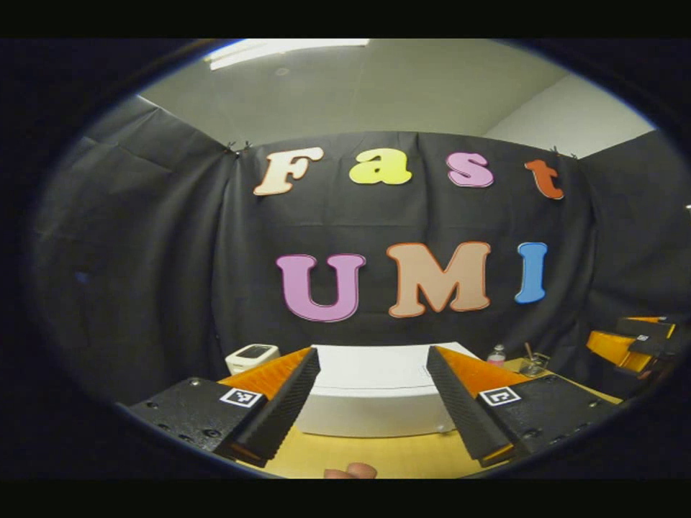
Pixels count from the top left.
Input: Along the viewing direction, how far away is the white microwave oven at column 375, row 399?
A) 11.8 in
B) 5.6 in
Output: A)
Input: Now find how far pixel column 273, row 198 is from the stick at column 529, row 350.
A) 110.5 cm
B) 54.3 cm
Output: A)
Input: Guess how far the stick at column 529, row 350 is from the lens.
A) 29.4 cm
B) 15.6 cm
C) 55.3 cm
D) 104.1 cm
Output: C)
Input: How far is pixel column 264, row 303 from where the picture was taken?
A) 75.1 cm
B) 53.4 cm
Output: A)
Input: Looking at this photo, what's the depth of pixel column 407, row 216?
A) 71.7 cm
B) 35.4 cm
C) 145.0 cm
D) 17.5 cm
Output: A)
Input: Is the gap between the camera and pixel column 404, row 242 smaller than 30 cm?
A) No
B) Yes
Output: A)
